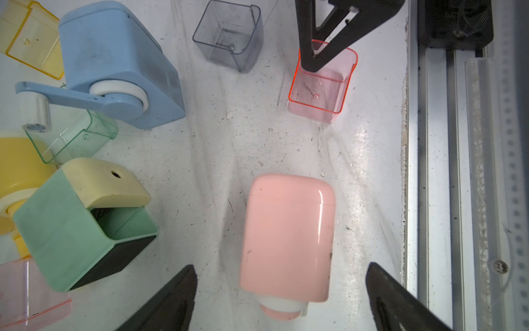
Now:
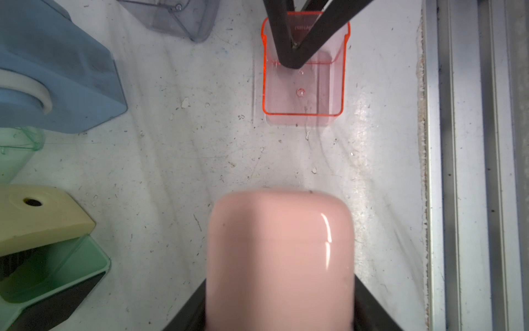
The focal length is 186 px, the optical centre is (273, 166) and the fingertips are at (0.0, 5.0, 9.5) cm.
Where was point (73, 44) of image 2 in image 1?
[163, 68]
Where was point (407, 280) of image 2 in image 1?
[388, 263]
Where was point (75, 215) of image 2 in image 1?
[140, 189]
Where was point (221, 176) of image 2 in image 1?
[252, 172]
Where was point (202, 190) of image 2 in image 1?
[236, 181]
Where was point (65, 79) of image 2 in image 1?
[160, 91]
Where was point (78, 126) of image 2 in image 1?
[148, 124]
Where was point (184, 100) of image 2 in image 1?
[229, 113]
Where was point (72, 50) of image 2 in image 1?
[163, 72]
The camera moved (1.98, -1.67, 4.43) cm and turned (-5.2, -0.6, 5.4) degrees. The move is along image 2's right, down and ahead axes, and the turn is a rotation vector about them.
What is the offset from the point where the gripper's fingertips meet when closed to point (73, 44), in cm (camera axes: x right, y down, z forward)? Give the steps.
Match in image 1: (163, 68)
Lens distortion: small
With the camera's turn undone = (163, 68) rotated by (5.2, 0.6, -5.4) degrees = (150, 58)
Parallax in x = 150 - 73 = 77 px
Pixels from centre = 150 - 273 = -123 px
Depth = (focal length × move right - pixels from centre × move ahead) / parallax = (186 × 1.98 - (-123) × 4.43) / 77 = (368.28 - (-544.89)) / 77 = 913.17 / 77 = 11.9 cm
Right of the camera ≈ -12.9 cm
Down from the camera ≈ -7.3 cm
Offset = (right, down, depth) - fingertips = (-12.9, -7.3, 11.9) - (0.0, 5.0, 9.5) = (-12.9, -12.3, 2.4) cm
If I closed now, would that point be between the fingertips? no
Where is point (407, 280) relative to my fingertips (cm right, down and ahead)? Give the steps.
Match in image 1: (388, 263)
Lens distortion: small
With the camera's turn undone = (388, 263) rotated by (5.2, 0.6, -5.4) degrees = (394, 232)
Parallax in y = 232 - 280 = -48 px
Pixels from centre = 232 - 166 = 66 px
Depth = (focal length × move down - pixels from centre × move ahead) / parallax = (186 × (-1.67) - 66 × 4.43) / (-48) = (-310.62 - 292.38) / (-48) = -603 / (-48) = 12.6 cm
Right of the camera ≈ 9.0 cm
Down from the camera ≈ 7.2 cm
Offset = (right, down, depth) - fingertips = (9.0, 7.2, 12.6) - (0.0, 5.0, 9.5) = (9.0, 2.2, 3.1) cm
If I closed now, would that point be between the fingertips? no
